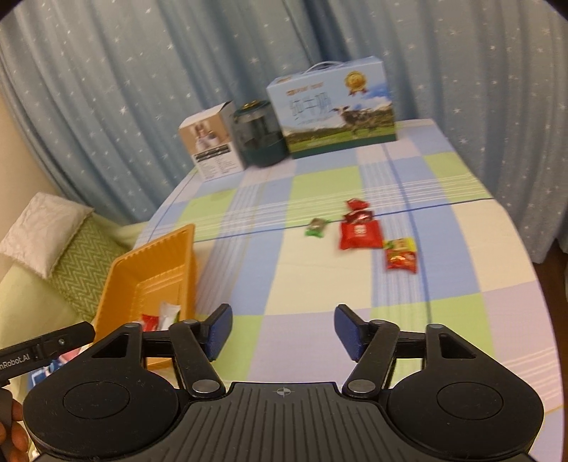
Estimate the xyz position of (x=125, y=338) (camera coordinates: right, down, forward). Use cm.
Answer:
(-5.5, 3.2, 7.7)

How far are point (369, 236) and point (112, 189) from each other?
129.3 cm

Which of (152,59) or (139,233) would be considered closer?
(152,59)

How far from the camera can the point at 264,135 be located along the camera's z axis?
63.5 cm

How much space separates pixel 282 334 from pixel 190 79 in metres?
0.84

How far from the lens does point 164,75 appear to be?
0.71 meters

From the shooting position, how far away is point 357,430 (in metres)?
0.04

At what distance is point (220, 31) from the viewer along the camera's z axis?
616 mm

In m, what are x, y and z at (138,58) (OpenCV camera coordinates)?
(-0.516, -0.661, 0.655)

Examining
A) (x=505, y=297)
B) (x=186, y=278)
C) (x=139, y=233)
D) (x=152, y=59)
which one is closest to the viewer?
(x=505, y=297)

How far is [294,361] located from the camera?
0.986ft

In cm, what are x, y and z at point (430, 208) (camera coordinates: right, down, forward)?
(24.4, -6.3, 39.4)

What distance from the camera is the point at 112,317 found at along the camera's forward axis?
1.316 feet

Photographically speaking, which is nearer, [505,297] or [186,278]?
[505,297]

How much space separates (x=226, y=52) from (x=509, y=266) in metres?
0.90

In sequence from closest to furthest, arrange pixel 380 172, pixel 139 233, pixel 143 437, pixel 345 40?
pixel 143 437 < pixel 380 172 < pixel 345 40 < pixel 139 233

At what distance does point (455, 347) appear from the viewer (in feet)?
0.23

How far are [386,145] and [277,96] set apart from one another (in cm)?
28.5

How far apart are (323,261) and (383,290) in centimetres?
10.3

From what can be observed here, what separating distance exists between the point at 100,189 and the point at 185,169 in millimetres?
597

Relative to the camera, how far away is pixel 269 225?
502 millimetres

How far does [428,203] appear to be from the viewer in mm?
401
